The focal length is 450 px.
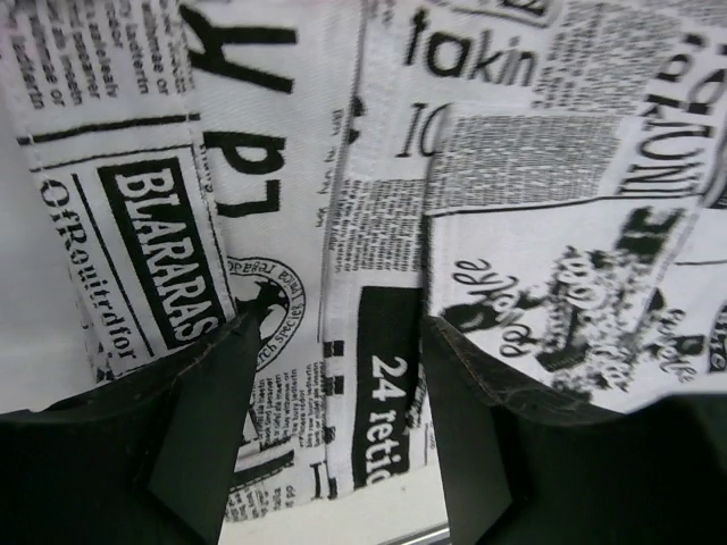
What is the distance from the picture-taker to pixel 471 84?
0.449ft

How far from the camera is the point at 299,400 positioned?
6.73 inches

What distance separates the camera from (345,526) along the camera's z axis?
0.857 ft

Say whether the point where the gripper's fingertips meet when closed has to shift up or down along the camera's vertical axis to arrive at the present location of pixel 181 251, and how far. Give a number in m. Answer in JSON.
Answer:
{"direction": "up", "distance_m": 0.024}

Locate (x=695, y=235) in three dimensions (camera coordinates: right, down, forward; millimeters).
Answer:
(170, -21, 221)

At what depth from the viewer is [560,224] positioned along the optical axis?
18.4 centimetres

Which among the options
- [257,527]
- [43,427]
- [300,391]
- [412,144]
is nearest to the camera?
[43,427]

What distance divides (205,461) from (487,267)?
0.12 meters

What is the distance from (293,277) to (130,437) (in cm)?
8.4

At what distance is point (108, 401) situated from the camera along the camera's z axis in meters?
0.08

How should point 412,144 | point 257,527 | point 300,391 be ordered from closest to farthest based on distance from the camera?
point 412,144, point 300,391, point 257,527

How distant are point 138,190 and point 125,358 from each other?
0.177 feet

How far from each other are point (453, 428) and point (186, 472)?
0.193ft

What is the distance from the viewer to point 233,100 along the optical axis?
11.3 cm

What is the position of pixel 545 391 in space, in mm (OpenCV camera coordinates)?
(37, 22, 85)

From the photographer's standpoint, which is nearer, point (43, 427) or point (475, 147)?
point (43, 427)

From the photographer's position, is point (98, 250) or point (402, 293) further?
point (402, 293)

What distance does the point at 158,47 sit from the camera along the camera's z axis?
10.1 centimetres

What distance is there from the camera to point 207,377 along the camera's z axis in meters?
0.10

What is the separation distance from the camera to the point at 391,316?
17.3 cm

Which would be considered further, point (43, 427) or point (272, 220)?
point (272, 220)

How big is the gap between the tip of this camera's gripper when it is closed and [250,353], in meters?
0.03

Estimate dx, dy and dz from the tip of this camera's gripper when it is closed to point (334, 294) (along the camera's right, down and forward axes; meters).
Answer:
(-0.002, -0.010, 0.009)

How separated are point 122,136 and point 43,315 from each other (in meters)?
0.08

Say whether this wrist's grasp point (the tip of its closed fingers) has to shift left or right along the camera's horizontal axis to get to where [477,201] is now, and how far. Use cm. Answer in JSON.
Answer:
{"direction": "right", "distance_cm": 4.9}

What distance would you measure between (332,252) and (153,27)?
0.08 meters

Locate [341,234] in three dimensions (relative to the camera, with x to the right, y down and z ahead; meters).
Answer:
(-0.004, -0.014, 0.146)
